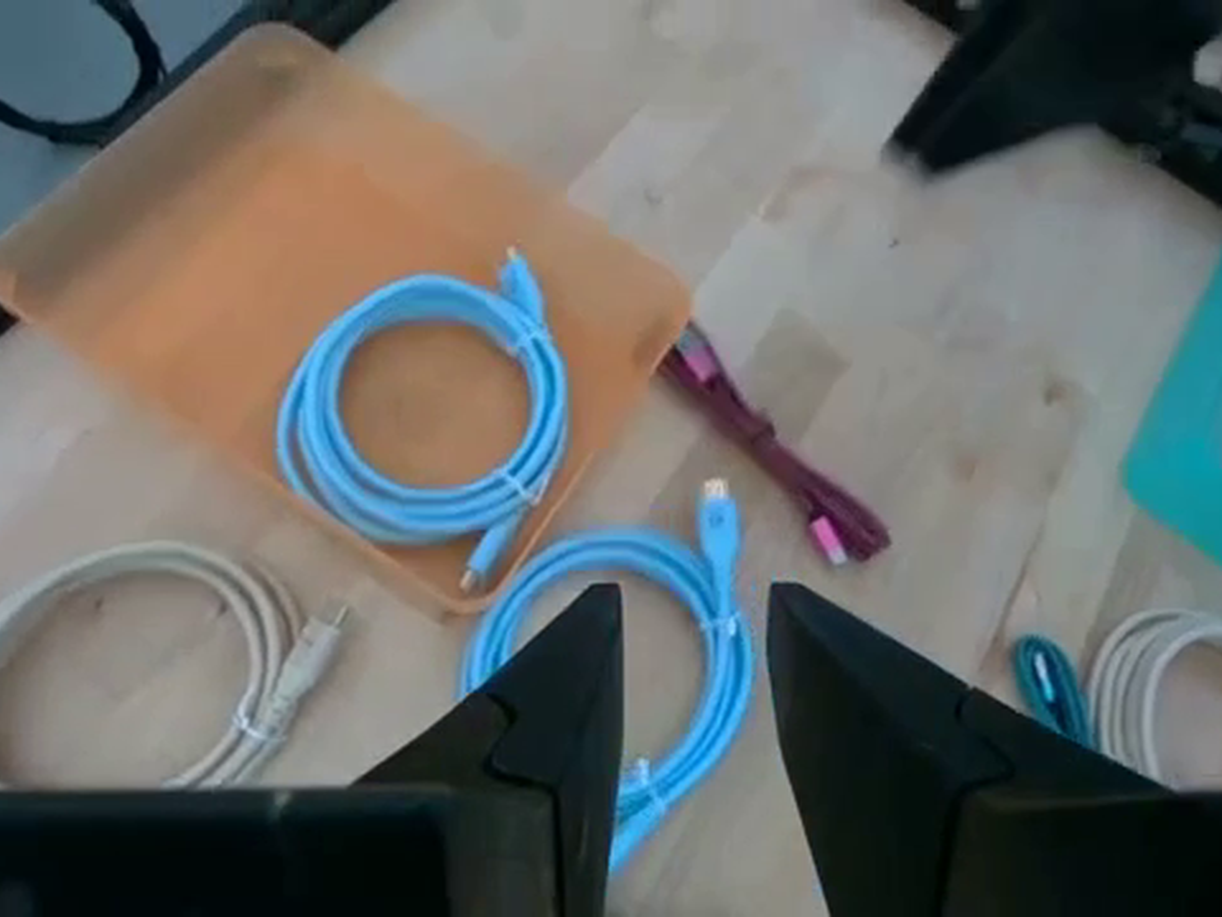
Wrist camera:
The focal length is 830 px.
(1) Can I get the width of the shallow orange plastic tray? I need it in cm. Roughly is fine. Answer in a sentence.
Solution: The shallow orange plastic tray is approximately 28 centimetres in width.
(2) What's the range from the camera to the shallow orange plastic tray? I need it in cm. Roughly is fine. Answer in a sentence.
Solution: Seen from the camera, the shallow orange plastic tray lies at a depth of 44 centimetres.
